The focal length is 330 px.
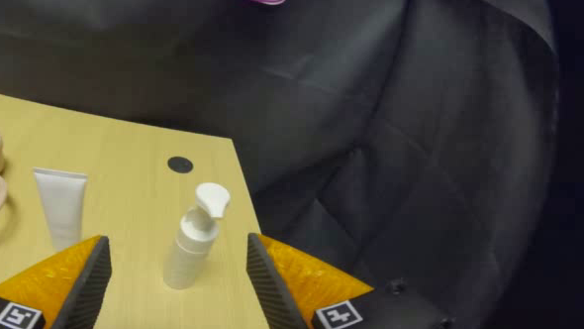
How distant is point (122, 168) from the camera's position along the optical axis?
565 millimetres

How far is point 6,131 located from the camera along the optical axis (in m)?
0.479

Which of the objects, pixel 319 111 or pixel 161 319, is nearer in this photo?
pixel 161 319

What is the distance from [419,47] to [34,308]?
3.118 ft

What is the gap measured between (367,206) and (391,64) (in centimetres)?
47.0

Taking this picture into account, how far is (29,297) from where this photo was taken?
71 millimetres

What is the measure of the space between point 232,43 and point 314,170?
51.9 cm

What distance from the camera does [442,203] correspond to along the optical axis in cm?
79.0

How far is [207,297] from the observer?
1.387 ft

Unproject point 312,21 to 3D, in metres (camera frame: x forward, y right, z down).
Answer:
(0.726, 0.071, -0.382)

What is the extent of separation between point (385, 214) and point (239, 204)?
1.643 ft

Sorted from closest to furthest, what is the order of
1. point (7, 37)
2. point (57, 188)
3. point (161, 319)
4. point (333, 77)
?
point (57, 188) → point (161, 319) → point (7, 37) → point (333, 77)

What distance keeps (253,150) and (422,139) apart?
47.1 cm

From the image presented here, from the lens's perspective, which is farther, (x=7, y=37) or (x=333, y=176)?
(x=333, y=176)

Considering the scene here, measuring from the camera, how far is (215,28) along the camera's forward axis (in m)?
0.653

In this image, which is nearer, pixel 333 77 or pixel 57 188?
pixel 57 188

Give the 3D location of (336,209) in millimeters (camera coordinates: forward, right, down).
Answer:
(1091, 156, 169)

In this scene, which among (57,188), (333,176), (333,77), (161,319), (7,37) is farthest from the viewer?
(333,176)

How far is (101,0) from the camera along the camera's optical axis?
51.9 centimetres

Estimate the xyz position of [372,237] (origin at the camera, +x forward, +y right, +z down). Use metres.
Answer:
(0.969, 0.262, 0.251)

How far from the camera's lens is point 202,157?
717 mm

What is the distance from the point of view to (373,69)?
881 mm

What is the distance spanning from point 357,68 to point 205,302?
2.345 ft
